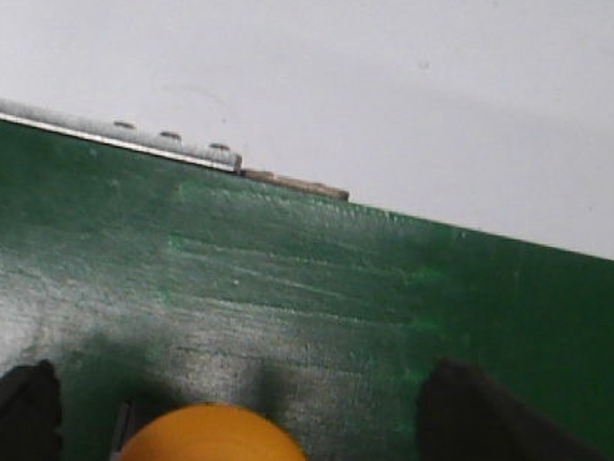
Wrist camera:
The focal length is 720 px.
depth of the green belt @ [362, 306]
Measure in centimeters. 20.9
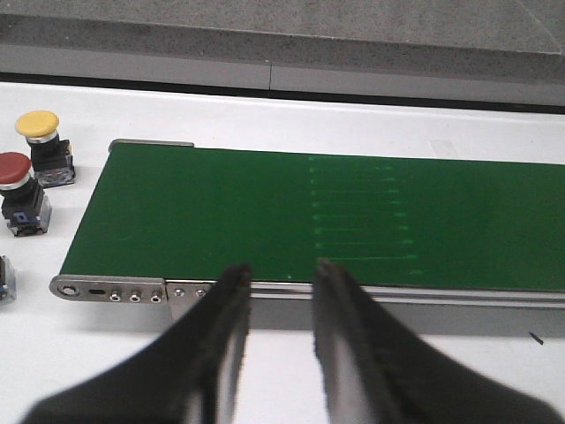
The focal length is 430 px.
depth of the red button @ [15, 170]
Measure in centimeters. 37.1
